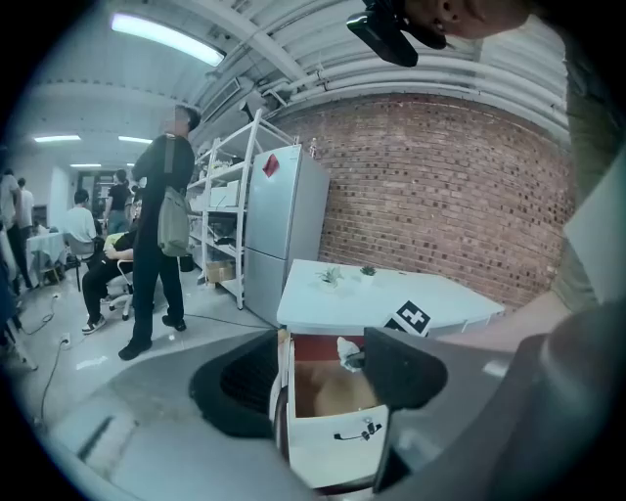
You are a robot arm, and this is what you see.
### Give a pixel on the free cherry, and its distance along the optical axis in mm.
Free cherry not found

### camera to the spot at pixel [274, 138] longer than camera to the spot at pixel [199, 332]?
Yep

